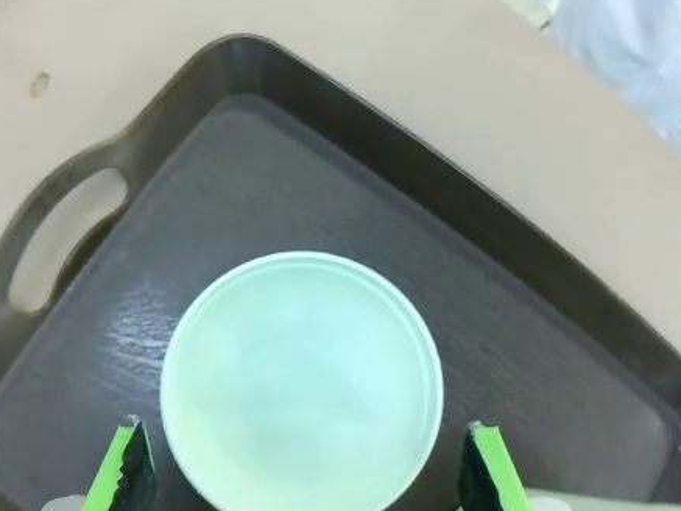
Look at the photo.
**Work out how far the point at (641, 408) is from the camera's viewpoint. I need it in inches. A rough figure will do. Spell it out.**
twelve inches

**How far from the camera would you say the point at (519, 66) is in inches? A rough figure will do. Spell it out.**
thirteen inches

**please estimate depth for the mint green bowl located at (303, 390)
I need it in inches. A rough figure will do. Spell it out.**
nine inches

**Does the point at (680, 193) sit beyond the 7 inches mark from the camera?**
yep

**Tell me if the point at (169, 461) is beyond 5 inches from the camera.**
yep

**So which is further, the point at (527, 405) or the point at (217, 331)?**
the point at (527, 405)

